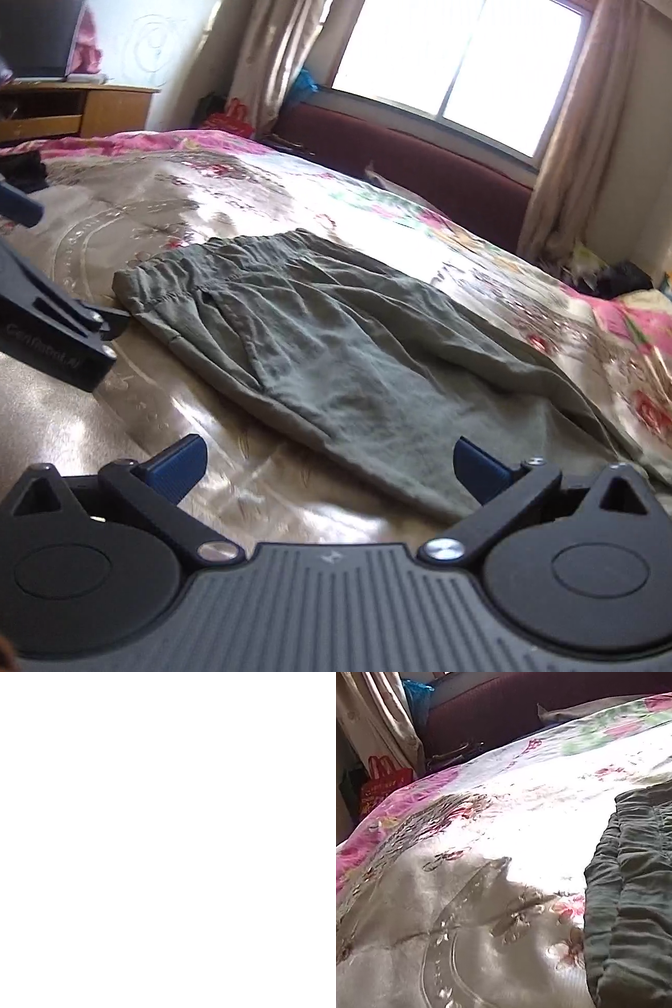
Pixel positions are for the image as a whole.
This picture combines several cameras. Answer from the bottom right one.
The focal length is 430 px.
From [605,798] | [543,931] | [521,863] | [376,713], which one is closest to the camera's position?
[543,931]

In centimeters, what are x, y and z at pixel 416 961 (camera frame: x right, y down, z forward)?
(-8.0, 10.2, 35.9)

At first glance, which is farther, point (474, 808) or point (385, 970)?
point (474, 808)

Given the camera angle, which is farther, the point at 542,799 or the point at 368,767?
the point at 368,767

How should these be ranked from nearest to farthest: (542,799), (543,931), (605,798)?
(543,931) < (605,798) < (542,799)

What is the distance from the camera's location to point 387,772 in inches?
93.56

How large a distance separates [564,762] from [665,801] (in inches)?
13.86

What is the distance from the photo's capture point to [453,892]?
0.433 metres

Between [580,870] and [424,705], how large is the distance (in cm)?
222.8

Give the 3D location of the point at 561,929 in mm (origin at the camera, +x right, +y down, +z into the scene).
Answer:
(40, 63, 293)

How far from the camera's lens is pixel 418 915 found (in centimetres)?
42.6

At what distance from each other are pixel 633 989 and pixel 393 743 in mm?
2309

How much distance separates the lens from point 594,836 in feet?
1.407

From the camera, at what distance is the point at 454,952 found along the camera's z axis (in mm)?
343

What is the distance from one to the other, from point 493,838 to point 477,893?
123 millimetres

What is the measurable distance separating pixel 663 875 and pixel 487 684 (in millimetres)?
2171

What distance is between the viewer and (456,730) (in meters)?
2.304

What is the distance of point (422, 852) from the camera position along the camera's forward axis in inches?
22.26

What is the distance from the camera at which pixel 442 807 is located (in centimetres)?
84.4

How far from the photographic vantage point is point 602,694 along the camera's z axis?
80.91 inches

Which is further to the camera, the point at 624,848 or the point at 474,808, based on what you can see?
the point at 474,808

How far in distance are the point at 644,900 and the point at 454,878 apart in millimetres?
249

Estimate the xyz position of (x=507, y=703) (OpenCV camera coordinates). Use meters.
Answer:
(-0.013, -0.727, 2.203)
